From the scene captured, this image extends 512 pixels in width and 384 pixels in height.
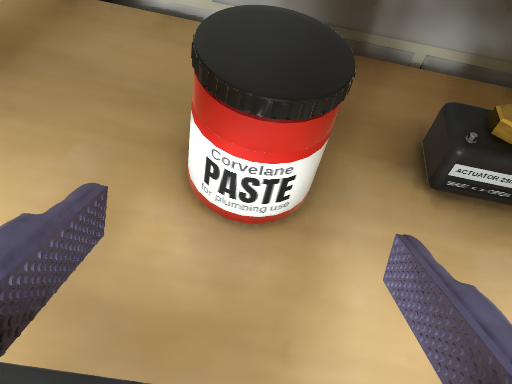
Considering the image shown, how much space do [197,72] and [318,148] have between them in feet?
0.276

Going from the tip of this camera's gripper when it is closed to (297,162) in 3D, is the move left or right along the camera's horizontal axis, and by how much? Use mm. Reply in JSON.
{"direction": "right", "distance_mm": 27}

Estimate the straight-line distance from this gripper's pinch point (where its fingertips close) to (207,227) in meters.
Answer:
0.104

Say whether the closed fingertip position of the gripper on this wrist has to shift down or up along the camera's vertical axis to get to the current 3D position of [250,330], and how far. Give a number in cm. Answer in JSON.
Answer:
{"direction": "down", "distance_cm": 6.1}

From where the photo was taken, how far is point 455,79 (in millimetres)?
468

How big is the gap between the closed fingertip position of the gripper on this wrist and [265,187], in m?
0.078

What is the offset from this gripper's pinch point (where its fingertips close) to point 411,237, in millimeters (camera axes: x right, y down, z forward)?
(72, 1, -4)

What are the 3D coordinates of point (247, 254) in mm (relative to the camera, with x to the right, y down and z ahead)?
(-6, 41, 298)

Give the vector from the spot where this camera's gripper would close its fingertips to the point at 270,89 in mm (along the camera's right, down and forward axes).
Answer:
(10, -71, 25)

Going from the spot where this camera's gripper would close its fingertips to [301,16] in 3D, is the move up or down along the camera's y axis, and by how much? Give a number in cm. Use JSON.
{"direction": "up", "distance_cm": 12.7}

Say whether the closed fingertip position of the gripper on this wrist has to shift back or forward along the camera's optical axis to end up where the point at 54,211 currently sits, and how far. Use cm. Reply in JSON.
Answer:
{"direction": "back", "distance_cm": 4.6}

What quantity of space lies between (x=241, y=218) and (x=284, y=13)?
0.133 metres

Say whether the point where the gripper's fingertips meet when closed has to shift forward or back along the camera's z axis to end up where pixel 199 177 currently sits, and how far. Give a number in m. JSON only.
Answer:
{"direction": "forward", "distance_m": 0.093}

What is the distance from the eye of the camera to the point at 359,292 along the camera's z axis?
29.2 centimetres

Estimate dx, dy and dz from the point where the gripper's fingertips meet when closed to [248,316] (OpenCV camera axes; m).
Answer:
(-0.002, 0.054, 0.063)

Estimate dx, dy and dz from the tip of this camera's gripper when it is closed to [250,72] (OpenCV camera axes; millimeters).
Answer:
(0, -81, 31)

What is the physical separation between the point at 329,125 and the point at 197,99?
0.255ft

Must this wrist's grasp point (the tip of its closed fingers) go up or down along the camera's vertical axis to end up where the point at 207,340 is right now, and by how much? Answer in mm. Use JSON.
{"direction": "down", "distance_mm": 64}

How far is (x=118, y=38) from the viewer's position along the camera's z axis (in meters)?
0.426

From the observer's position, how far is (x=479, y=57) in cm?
47.4
